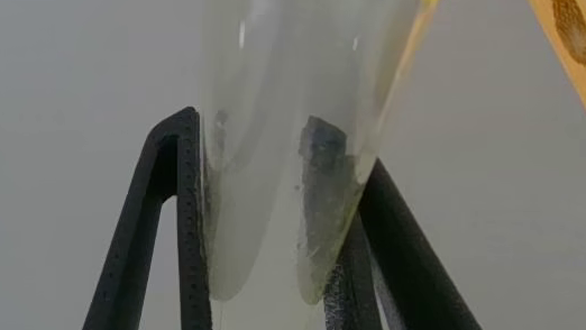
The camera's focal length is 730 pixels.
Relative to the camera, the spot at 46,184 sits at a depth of 19 inches.
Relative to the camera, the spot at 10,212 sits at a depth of 19 inches.
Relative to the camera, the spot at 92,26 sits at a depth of 20 inches.
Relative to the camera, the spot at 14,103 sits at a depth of 20 inches.
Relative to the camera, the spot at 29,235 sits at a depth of 18 inches.
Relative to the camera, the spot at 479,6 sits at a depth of 17 inches.
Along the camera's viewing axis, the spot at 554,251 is 15 inches out.
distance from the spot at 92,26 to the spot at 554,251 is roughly 13 inches
